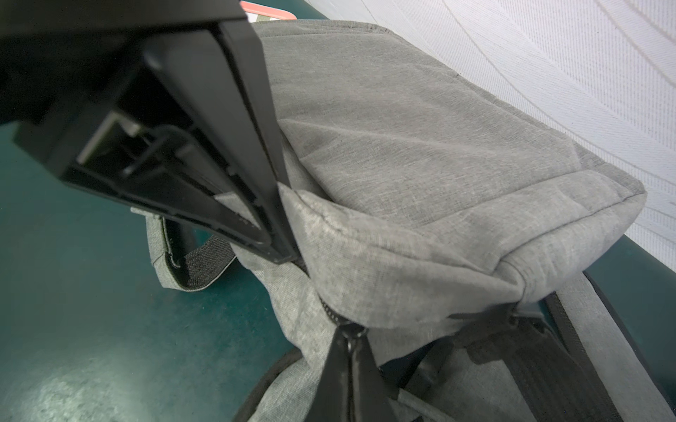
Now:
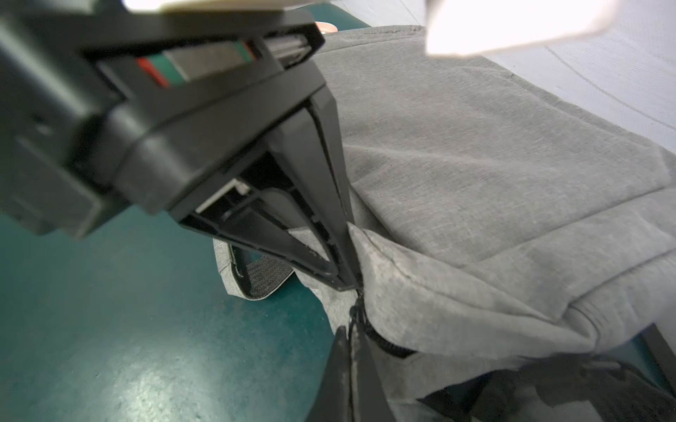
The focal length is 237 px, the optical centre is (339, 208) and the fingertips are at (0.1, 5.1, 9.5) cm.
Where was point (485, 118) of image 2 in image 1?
[433, 108]
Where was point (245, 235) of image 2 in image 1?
[156, 198]
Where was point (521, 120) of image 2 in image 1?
[465, 112]
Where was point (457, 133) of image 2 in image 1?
[408, 119]
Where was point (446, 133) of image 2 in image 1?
[397, 118]
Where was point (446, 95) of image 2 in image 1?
[399, 86]
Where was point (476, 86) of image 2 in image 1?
[426, 81]
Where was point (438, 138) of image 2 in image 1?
[389, 122]
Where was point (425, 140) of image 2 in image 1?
[377, 123]
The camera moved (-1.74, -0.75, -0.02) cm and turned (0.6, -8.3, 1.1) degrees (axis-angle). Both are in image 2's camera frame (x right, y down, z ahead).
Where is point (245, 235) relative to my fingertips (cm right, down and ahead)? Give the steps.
Same point in image 1: (156, 198)
Lens distortion: small
With the camera's turn undone = (156, 198) rotated by (-0.6, 8.3, -1.1) degrees = (206, 204)
Shift in x = 206 − 245 = -39 px
Pixels from centre = 206 − 339 = -133 px
Depth = (focal length × move right − pixels from centre × move ahead) ÷ shift = (237 × (-1.74) − (-133) × (-0.02)) ÷ (-39) = (-412.38 − 2.66) ÷ (-39) = -415.04 ÷ (-39) = 10.6 cm
Right of the camera = (x − centre x) × depth ÷ focal length = (245 − 339) × 10.6 ÷ 237 = -4.2 cm
Down from the camera = (y − centre y) × depth ÷ focal length = (235 − 208) × 10.6 ÷ 237 = 1.2 cm
From the fingertips = (right, down, depth) − fingertips = (-4.2, 1.2, 10.6) − (0.1, 5.1, 9.5) = (-4.3, -3.9, 1.1) cm
Is that point where the fingertips would close? no
